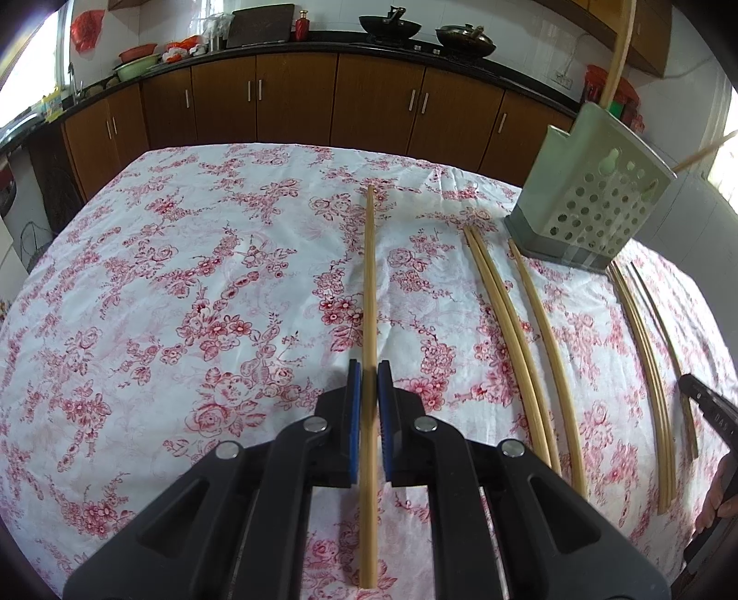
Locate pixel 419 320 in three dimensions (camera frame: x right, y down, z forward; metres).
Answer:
(0.028, 0.010, 0.148)

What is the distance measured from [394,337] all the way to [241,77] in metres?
1.376

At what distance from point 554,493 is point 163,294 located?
0.630ft

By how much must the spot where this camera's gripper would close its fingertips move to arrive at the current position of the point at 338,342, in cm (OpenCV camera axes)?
(-1.3, -1.5, 0.3)

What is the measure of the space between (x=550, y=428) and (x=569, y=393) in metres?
0.028

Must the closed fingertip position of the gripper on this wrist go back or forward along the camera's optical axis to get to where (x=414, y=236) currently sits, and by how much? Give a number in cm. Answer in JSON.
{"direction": "forward", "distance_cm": 6.4}

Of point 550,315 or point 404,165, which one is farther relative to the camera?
point 404,165

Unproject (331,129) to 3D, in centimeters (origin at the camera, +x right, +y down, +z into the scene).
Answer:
(-16.1, -77.2, 110.4)

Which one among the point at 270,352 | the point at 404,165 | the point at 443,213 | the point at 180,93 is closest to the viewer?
the point at 270,352

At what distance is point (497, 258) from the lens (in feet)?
0.637

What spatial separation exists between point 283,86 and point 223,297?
1.253m

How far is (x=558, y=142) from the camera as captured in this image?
0.147 meters

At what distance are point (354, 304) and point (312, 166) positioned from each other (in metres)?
0.167

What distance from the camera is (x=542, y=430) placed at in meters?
0.110

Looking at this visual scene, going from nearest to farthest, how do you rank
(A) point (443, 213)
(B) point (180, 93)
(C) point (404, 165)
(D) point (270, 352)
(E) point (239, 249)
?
(D) point (270, 352), (E) point (239, 249), (A) point (443, 213), (C) point (404, 165), (B) point (180, 93)

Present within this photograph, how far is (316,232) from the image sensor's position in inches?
7.16

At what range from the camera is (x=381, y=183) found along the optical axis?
0.238 metres

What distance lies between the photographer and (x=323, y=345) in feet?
0.431

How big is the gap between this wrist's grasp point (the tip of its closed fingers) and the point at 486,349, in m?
0.067

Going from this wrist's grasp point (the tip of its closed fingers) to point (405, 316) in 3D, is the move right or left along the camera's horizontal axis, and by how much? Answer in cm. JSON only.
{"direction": "right", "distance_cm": 2.0}

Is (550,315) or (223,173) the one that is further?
(223,173)

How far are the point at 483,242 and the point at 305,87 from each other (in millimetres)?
1197

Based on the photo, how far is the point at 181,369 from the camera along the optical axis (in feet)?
0.363

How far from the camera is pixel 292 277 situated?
155 mm

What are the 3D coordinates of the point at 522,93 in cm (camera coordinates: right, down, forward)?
(68.3, -91.3, 85.4)

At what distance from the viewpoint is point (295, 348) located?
12.8cm

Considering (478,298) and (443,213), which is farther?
(443,213)
